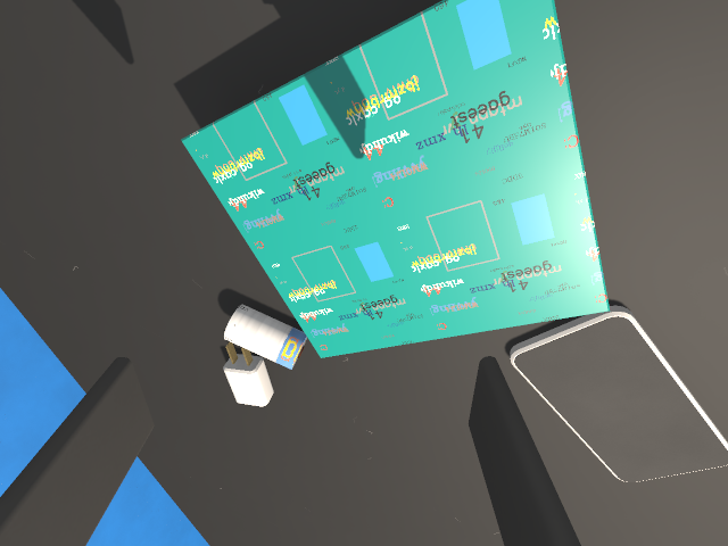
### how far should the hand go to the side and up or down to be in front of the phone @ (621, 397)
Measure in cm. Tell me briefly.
16.5 centimeters right and 10.3 centimeters down.

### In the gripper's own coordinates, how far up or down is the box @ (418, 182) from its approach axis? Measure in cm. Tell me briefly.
About 2.8 centimeters up.

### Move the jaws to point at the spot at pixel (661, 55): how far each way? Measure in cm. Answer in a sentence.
Jog 12.5 centimeters right and 7.3 centimeters up.

